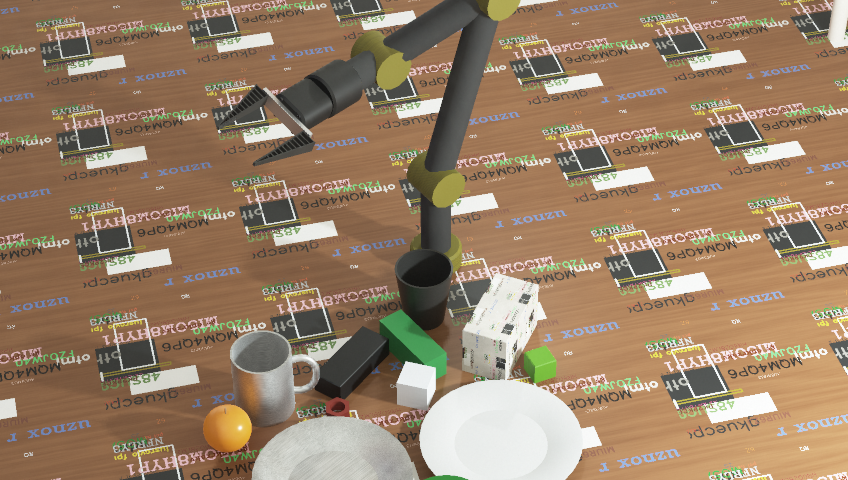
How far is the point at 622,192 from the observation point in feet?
9.88

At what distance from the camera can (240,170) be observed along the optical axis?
3.06 m

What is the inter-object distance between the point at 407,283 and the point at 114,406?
0.44m

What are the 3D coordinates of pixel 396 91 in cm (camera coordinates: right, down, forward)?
(-4.6, -24.6, 320.6)

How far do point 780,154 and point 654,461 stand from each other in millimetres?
698

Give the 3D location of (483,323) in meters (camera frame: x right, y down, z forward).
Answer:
(0.082, 0.116, 2.679)

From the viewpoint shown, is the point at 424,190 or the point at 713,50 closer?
the point at 424,190

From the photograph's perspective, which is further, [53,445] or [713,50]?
[713,50]

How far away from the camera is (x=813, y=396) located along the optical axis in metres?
2.68

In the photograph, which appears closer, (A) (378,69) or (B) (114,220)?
(A) (378,69)

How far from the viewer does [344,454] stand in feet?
8.54

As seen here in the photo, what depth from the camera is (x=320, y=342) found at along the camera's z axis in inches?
108.96

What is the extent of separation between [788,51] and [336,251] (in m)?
0.90

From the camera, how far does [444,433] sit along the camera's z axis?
2.62 meters

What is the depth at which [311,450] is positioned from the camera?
102.56 inches

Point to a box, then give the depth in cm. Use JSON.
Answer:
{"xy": [499, 327], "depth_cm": 267.3}

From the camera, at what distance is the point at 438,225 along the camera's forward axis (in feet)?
9.23

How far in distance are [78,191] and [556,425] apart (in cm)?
88.1
